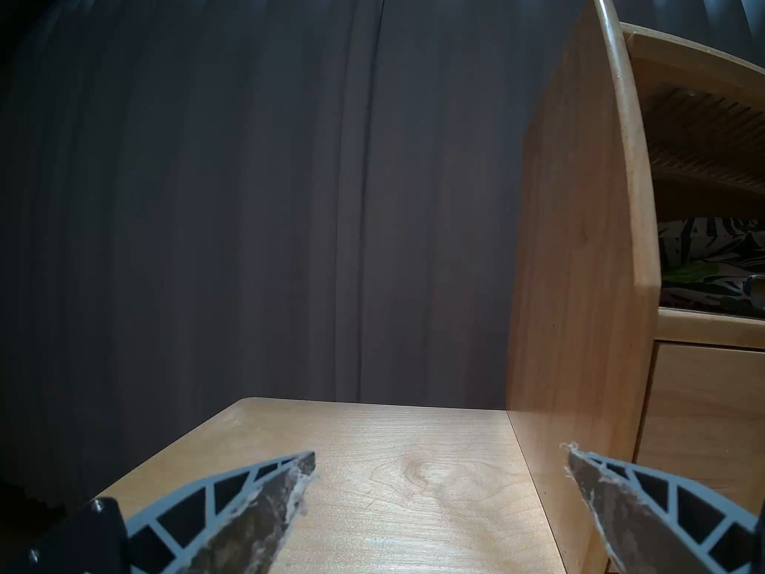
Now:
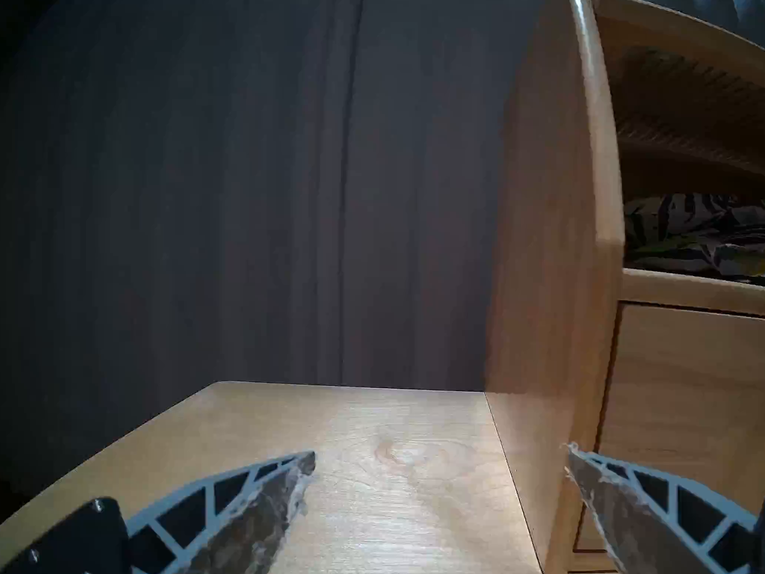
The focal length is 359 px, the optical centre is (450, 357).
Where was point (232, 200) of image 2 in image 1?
[255, 217]
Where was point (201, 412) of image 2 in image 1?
[231, 429]
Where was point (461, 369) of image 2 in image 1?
[478, 385]
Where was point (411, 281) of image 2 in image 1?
[429, 297]
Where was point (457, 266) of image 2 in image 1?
[475, 282]
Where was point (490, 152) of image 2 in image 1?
[508, 171]
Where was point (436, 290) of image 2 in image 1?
[454, 306]
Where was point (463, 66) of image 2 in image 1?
[481, 86]
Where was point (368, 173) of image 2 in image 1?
[388, 192]
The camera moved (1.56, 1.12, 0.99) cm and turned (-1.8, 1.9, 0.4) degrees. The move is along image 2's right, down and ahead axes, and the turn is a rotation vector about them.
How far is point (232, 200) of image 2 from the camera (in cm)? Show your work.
Match in image 1: (255, 217)
Lens distortion: too large to triangulate
Estimated depth ≈ 85.5 cm
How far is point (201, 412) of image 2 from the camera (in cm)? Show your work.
Match in image 1: (231, 429)
Lens distortion: too large to triangulate
Estimated depth ≈ 39.1 cm
